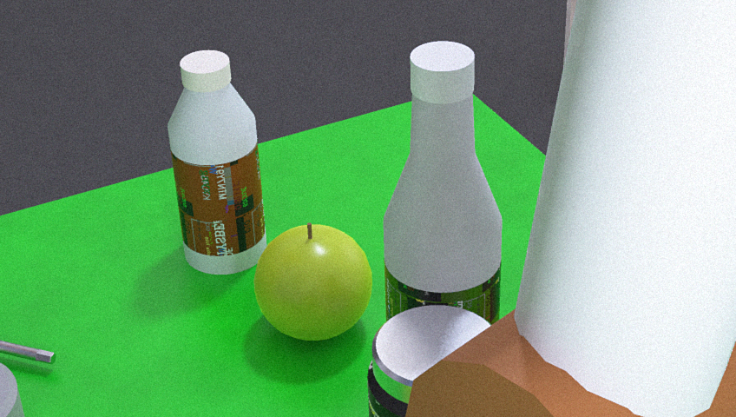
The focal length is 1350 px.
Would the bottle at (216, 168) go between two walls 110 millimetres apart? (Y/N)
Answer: Y
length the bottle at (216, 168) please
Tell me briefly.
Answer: 147 millimetres or so.
